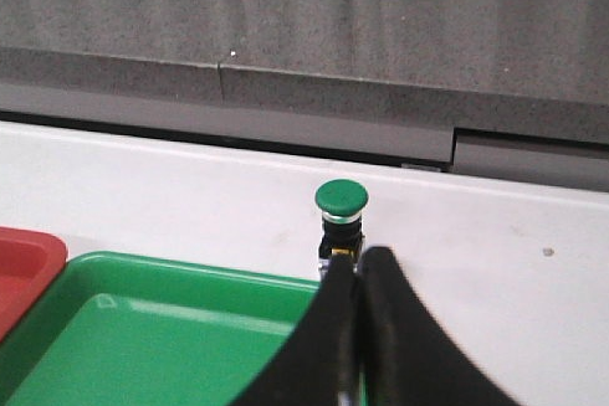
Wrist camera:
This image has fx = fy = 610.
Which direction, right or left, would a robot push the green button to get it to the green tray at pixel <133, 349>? Left
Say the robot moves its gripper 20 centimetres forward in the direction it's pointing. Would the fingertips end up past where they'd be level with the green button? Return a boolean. False
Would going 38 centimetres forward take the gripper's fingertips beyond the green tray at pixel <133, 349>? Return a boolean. True
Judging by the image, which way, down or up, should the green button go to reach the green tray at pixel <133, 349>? Down
